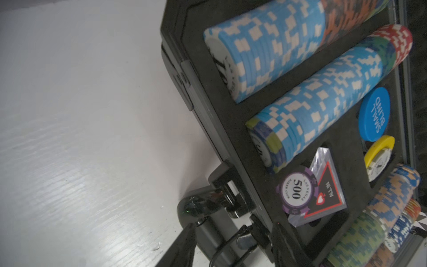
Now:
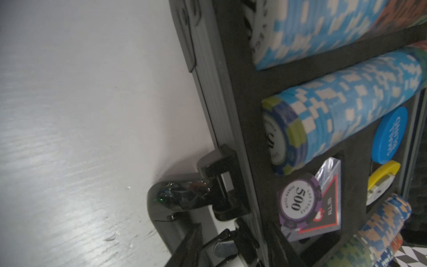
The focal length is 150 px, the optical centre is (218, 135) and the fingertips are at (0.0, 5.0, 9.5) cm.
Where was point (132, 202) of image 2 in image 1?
[167, 217]
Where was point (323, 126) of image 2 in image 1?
[294, 132]
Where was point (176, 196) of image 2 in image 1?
[199, 206]
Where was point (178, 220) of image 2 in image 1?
[203, 224]
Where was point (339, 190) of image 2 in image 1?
[335, 174]
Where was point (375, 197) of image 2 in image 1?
[377, 172]
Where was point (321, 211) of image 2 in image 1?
[321, 195]
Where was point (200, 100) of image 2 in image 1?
[202, 129]
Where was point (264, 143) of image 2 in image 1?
[255, 152]
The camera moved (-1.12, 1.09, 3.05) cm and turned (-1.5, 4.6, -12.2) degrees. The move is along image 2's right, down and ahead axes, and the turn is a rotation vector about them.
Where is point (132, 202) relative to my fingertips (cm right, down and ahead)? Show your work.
Match in image 1: (167, 217)
Lens distortion: small
Without the rotation = (167, 217) rotated by (1.5, -4.6, 12.2) degrees = (138, 201)
Disparity in x = 138 - 132 = 6 px, too small to triangulate
Depth by eye ~ 11.8 cm
Right of the camera ~ -6.8 cm
Down from the camera ~ 4.9 cm
From the fingertips = (right, down, depth) - fingertips = (-6.8, 4.9, 11.8) - (0.0, 5.0, 9.5) = (-6.8, -0.1, 2.3) cm
Is that point where the fingertips would close? no
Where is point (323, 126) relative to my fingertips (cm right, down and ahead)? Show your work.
Match in image 1: (294, 132)
Lens distortion: small
Without the rotation = (294, 132) rotated by (1.5, -4.6, 12.2) degrees = (279, 143)
Disparity in x = 279 - 323 = -44 px
Pixels from centre = 279 - 218 = 61 px
Depth = (focal length * move right - pixels from centre * move ahead) / disparity = (150 * (-1.12) - 61 * 3.05) / (-44) = (-168 - 186.05) / (-44) = -354.05 / (-44) = 8.0 cm
Right of the camera = (x - centre x) * depth / focal length = (323 - 218) * 8.0 / 150 = 5.6 cm
Down from the camera = (y - centre y) * depth / focal length = (126 - 135) * 8.0 / 150 = -0.5 cm
From the fingertips = (right, down, depth) - fingertips = (5.6, -0.5, 8.0) - (0.0, 5.0, 9.5) = (5.6, -5.5, -1.5) cm
Is that point where the fingertips would close? no
